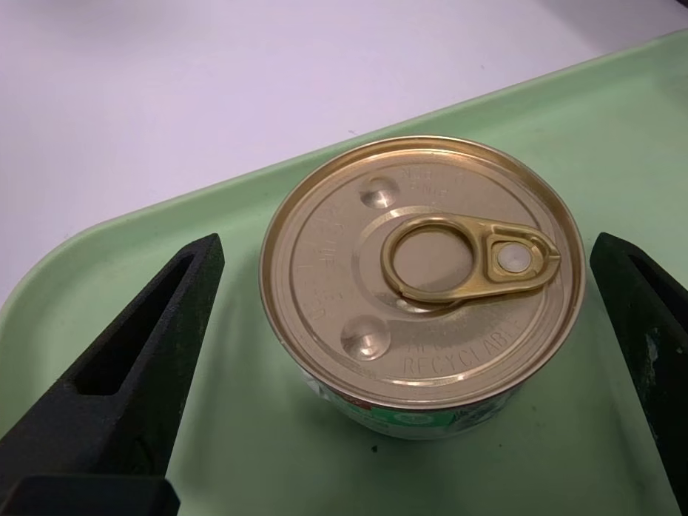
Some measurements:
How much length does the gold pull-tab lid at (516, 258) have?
3.6 cm
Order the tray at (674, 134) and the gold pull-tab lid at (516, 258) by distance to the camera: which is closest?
the gold pull-tab lid
